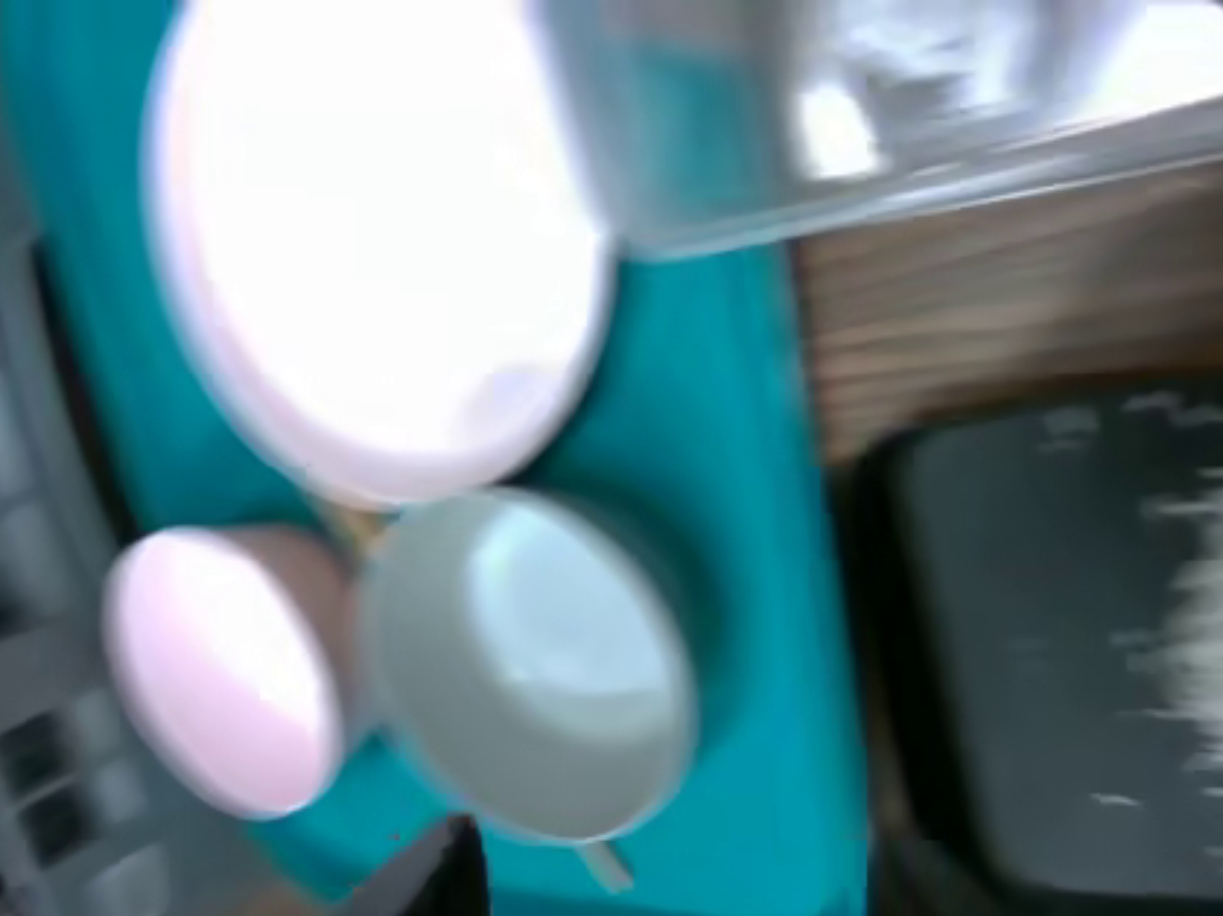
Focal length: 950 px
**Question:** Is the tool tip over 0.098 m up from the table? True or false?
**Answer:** True.

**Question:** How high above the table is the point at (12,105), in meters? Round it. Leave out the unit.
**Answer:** 0.02

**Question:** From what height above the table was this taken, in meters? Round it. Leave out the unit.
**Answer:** 0.26

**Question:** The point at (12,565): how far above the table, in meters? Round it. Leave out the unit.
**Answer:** 0.07

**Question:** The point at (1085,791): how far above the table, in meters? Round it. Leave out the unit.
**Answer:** 0.00

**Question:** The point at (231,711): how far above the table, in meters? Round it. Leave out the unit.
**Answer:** 0.04

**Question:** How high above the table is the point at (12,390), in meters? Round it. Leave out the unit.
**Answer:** 0.05

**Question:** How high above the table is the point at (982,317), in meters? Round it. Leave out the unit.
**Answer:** 0.00

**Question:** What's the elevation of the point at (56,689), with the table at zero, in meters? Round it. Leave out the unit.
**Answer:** 0.07

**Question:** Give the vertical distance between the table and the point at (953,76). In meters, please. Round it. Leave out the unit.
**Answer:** 0.02

